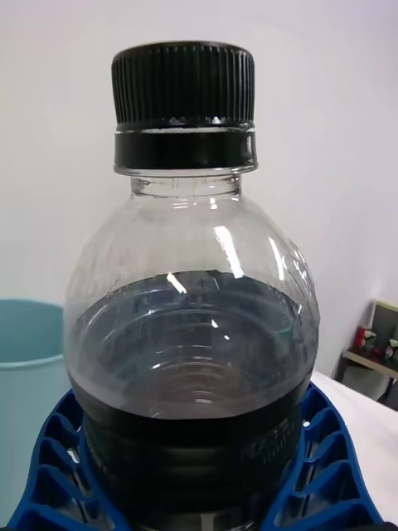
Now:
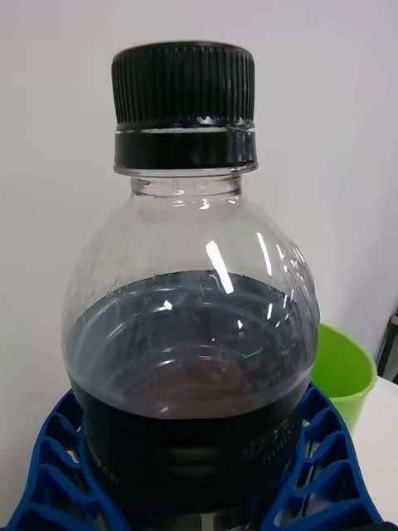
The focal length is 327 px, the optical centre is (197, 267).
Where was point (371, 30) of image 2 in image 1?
[305, 136]
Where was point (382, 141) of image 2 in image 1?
[320, 202]
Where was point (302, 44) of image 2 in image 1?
[258, 139]
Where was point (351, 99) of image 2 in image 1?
[292, 172]
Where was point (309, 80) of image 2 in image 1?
[263, 158]
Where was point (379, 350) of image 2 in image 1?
hidden
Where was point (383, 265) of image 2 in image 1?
[330, 298]
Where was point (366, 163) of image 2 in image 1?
[307, 214]
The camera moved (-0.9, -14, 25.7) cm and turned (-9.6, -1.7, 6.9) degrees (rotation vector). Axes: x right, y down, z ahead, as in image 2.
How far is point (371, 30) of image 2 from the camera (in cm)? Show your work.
Match in image 1: (305, 136)
Lens distortion: small
With the camera's turn undone = (305, 136) rotated by (9.6, 1.7, -6.9) degrees = (305, 51)
Disparity in x = 305 - 371 = -66 px
Pixels from centre = 305 - 197 = 108 px
Depth = (focal length * move right - pixels from centre * move ahead) / disparity = (327 * (-0.9) - 108 * 25.7) / (-66) = (-294.3 - 2775.6) / (-66) = -3069.9 / (-66) = 46.5 cm
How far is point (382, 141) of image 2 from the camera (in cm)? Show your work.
Match in image 1: (320, 202)
Lens distortion: small
With the camera's turn undone = (320, 202) rotated by (9.6, 1.7, -6.9) degrees = (325, 125)
Disparity in x = 325 - 382 = -57 px
Pixels from centre = 325 - 197 = 128 px
Depth = (focal length * move right - pixels from centre * move ahead) / disparity = (327 * (-0.9) - 128 * 25.7) / (-57) = (-294.3 - 3289.6) / (-57) = -3583.9 / (-57) = 62.9 cm
